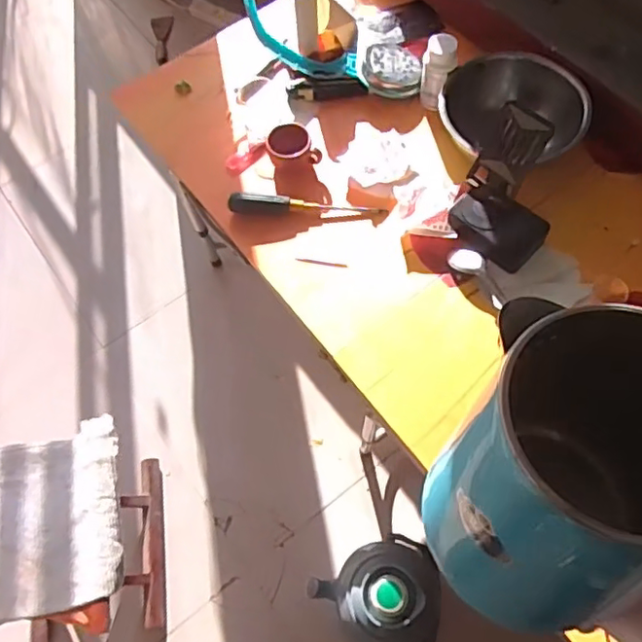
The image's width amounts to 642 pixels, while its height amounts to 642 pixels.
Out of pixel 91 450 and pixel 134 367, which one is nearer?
pixel 91 450

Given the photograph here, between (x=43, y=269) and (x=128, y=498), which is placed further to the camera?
(x=43, y=269)

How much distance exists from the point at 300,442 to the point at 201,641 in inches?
16.08

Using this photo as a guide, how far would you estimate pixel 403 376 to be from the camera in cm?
75.2

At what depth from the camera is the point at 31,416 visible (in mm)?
1289

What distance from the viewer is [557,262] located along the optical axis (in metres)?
0.809

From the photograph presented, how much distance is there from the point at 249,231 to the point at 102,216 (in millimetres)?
787

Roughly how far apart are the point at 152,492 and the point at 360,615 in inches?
22.17

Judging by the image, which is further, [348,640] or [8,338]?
[8,338]

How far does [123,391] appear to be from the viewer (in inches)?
51.83

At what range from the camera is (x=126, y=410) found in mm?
1291

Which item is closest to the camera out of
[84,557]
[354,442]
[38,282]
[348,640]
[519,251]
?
[519,251]

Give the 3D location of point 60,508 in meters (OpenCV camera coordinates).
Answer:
(-0.408, 0.294, 0.943)

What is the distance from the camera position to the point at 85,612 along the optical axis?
875mm

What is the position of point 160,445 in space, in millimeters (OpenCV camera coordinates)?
(-336, 262, 1258)

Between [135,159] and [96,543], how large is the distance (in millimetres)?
982

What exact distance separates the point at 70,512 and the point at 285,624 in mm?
459

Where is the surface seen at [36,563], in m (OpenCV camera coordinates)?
(-0.430, 0.366, 0.910)

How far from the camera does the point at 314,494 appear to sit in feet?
3.970

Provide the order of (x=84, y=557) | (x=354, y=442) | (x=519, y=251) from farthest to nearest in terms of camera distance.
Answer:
(x=354, y=442)
(x=84, y=557)
(x=519, y=251)

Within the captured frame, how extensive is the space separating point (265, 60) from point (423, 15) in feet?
0.923

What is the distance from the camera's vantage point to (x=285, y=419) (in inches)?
50.62

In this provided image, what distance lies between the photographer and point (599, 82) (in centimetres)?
80.7
